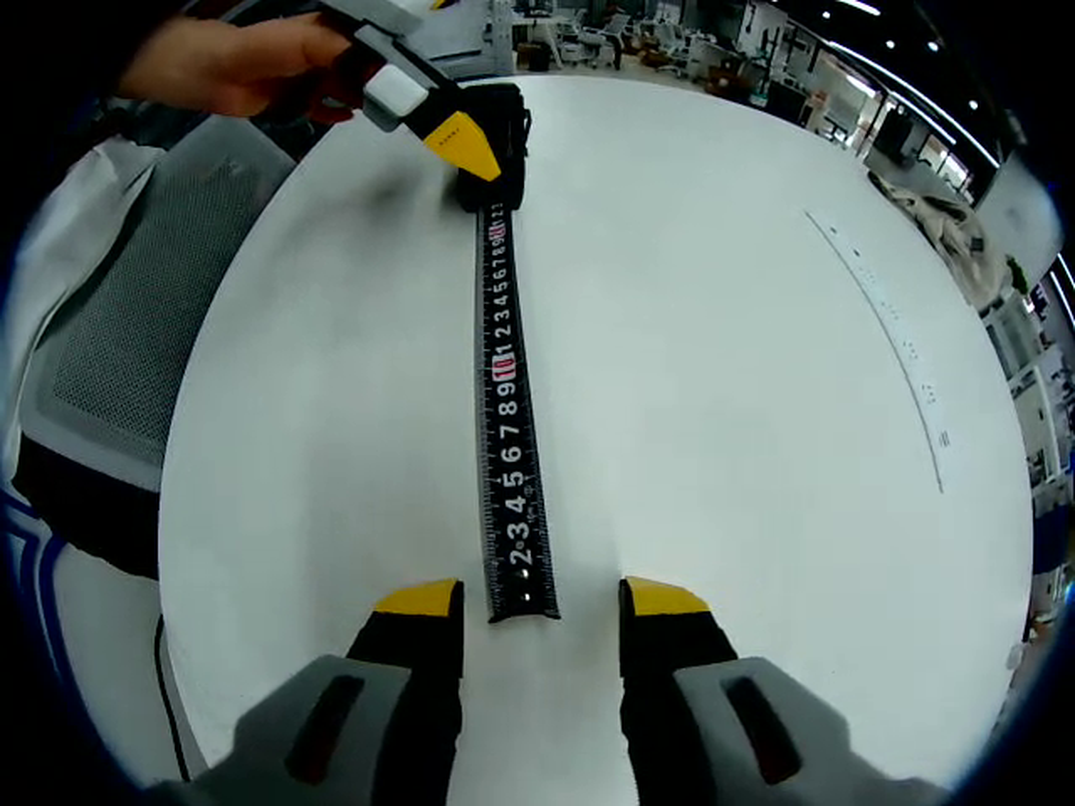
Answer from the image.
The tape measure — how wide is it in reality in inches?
Approximately 0.9 inches.
